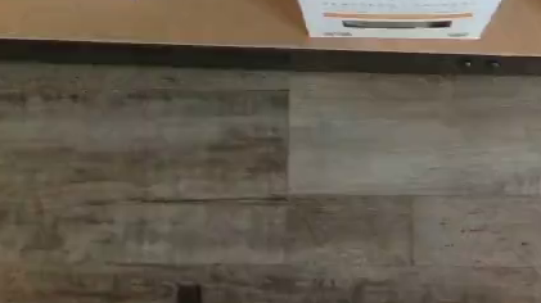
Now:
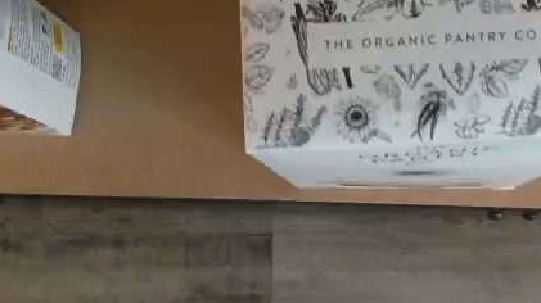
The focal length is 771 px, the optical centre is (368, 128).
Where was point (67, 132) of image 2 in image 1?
out of view
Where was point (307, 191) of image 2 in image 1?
[316, 40]
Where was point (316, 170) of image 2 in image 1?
out of view
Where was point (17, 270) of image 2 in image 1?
[85, 117]
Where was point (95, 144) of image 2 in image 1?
[153, 3]
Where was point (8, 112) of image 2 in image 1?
out of view
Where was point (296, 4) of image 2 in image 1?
out of view
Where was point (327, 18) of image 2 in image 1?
out of view
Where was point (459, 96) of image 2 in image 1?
out of view
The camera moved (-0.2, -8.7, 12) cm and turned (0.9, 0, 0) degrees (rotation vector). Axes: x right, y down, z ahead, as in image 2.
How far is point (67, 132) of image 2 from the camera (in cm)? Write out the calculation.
Match in image 1: out of view, so can't triangulate
Depth ≈ 41.6 cm
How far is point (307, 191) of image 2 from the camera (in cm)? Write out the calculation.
Match in image 1: (316, 40)
Lens distortion: small
With the camera's turn undone = (316, 40) rotated by (-0.9, 0, 0) degrees = (316, 52)
Disparity in y = 52 − 191 = -139 px
Pixels from centre = 52 − 128 = -76 px
Depth = (focal length × move down − pixels from centre × move ahead) / disparity = (771 × (-8.7) − (-76) × 12) / (-139) = (-6707.7 − (-912)) / (-139) = -5795.7 / (-139) = 41.7 cm
